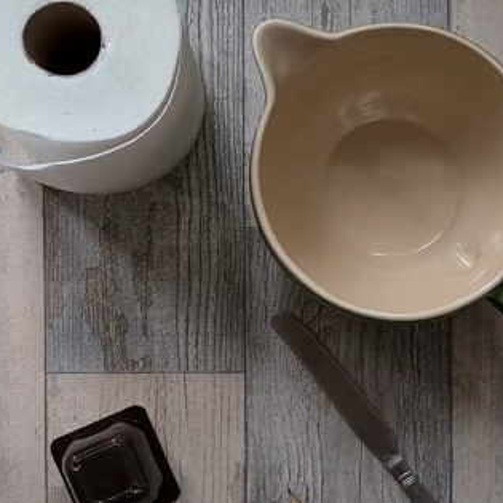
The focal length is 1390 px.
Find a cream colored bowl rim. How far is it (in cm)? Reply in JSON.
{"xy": [267, 221], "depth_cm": 73.1}
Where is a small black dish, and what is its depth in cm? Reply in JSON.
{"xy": [115, 470], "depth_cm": 77.9}
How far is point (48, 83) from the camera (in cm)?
66.0
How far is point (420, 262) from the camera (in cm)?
78.5
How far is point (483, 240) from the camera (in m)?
0.772
